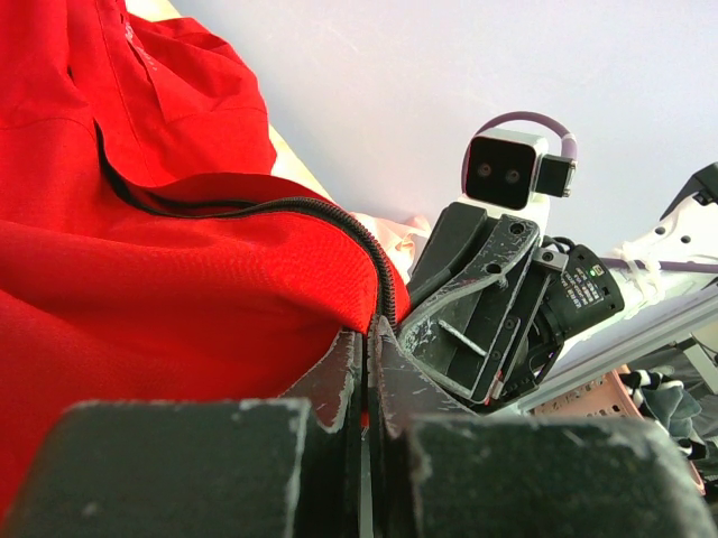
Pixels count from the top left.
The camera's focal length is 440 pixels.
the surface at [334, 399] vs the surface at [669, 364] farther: The surface at [669, 364]
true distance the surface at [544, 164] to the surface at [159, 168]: 24.0 cm
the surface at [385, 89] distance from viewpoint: 67.2 cm
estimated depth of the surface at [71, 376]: 12.8 cm
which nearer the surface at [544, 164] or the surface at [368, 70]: The surface at [544, 164]
